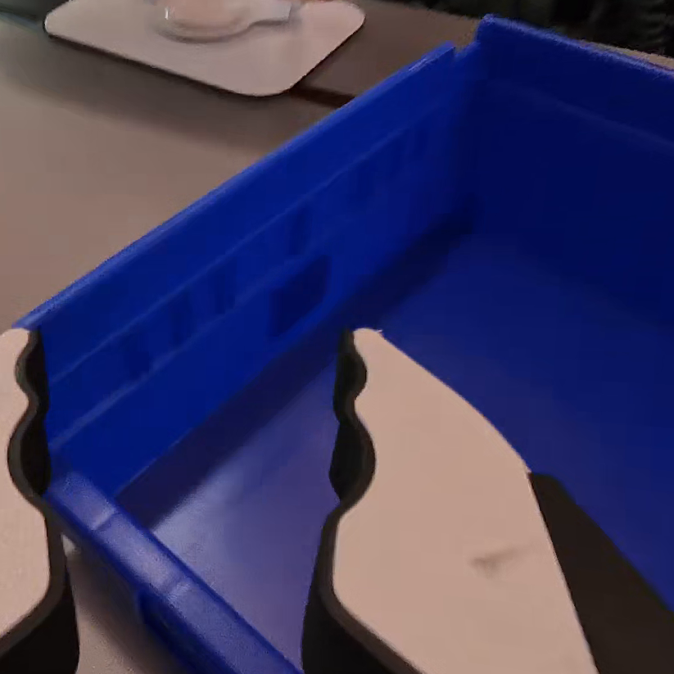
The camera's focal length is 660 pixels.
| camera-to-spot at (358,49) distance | 53.7 centimetres |
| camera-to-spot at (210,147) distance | 43.0 centimetres |
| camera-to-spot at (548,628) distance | 7.5 centimetres |
